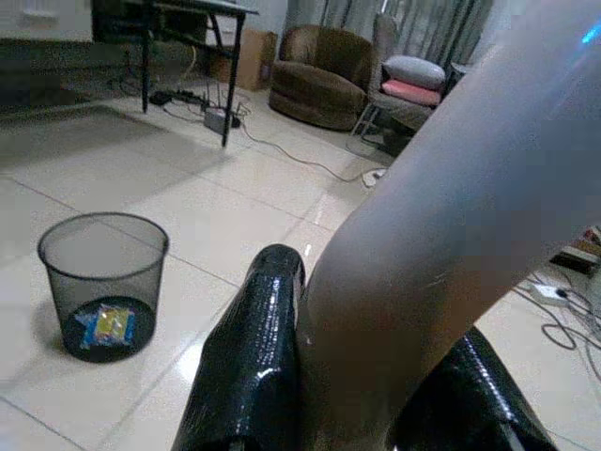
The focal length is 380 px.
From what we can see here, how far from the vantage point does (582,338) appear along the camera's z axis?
4.008ft

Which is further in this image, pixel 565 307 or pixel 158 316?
pixel 565 307

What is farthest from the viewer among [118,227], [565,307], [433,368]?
[565,307]

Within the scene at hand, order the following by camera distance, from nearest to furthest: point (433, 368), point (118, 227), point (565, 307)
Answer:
point (433, 368), point (118, 227), point (565, 307)

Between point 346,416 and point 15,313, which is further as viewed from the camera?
point 15,313

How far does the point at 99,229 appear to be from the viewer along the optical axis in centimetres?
81.5

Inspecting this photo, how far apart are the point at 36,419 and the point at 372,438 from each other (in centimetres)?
82.1

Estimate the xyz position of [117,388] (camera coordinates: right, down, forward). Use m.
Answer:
(-0.352, 0.326, 0.740)

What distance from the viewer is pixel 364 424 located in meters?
0.061

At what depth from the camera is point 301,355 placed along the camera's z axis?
6.3cm

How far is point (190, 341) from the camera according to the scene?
34.04 inches

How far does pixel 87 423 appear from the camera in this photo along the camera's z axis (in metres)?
0.675

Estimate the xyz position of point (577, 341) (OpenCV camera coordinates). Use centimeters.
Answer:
(88.8, 38.2, 120.3)

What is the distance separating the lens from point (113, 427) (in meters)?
0.678

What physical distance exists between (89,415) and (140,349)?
5.89 inches

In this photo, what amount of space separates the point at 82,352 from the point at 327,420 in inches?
33.52

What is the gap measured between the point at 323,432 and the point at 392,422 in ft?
0.038

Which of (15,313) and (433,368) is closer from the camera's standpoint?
(433,368)

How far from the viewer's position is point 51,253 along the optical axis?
2.411 ft

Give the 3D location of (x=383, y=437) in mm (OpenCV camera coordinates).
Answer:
(14, 36, 64)

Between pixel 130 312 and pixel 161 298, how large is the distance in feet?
0.626

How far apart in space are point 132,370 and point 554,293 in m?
1.400

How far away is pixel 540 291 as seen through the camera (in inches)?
53.89
